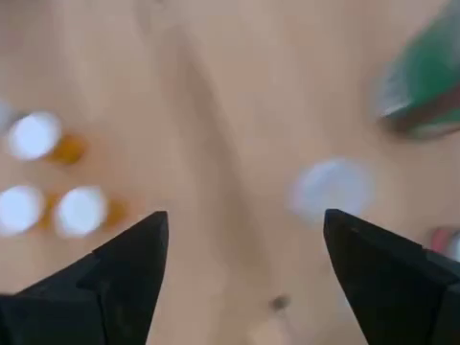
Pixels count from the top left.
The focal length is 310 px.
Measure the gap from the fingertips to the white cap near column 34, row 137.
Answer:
22.7 cm.
